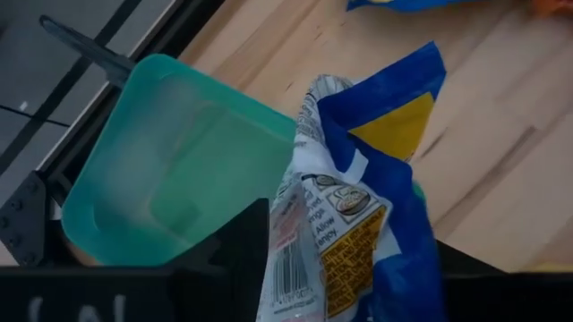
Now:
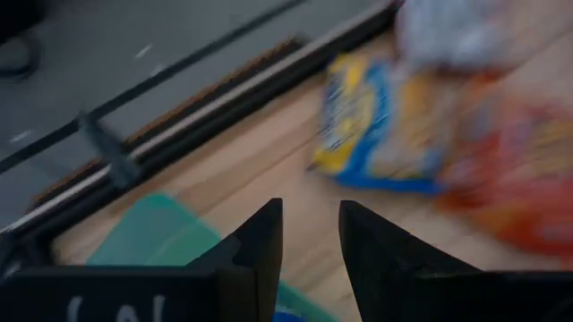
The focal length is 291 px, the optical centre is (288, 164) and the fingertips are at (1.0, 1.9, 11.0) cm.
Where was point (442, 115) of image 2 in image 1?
out of view
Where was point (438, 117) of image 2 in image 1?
out of view
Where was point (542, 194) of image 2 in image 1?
out of view
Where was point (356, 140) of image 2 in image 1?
out of view
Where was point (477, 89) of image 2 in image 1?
out of view
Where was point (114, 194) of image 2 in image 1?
[118, 95]
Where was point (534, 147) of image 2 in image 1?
out of view
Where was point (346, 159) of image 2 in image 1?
out of view
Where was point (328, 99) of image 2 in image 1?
out of view
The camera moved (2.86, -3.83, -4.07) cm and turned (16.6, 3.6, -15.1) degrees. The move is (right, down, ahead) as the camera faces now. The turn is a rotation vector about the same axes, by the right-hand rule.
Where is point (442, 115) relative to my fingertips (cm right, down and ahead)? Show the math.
In image 1: out of view, so can't triangulate
Depth by eye ≈ 28.4 cm
Right of the camera ≈ 15.2 cm
Down from the camera ≈ -4.8 cm
From the fingertips = (right, down, depth) - fingertips = (15.2, -4.8, 28.4) - (1.0, 1.9, 11.0) = (14.2, -6.7, 17.4) cm
Would the fingertips close on that exact spot? no
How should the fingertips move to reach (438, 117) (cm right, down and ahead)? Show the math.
In image 1: out of view, so can't triangulate
Depth by eye ≈ 27.3 cm
Right of the camera = (x - centre x) · depth / focal length = (438 - 288) · 27.3 / 291 = 14.1 cm
Down from the camera = (y - centre y) · depth / focal length = (117 - 164) · 27.3 / 291 = -4.4 cm
From the fingertips = (right, down, depth) - fingertips = (14.1, -4.4, 27.3) - (1.0, 1.9, 11.0) = (13.1, -6.3, 16.3) cm
Would the fingertips close on that exact spot? no
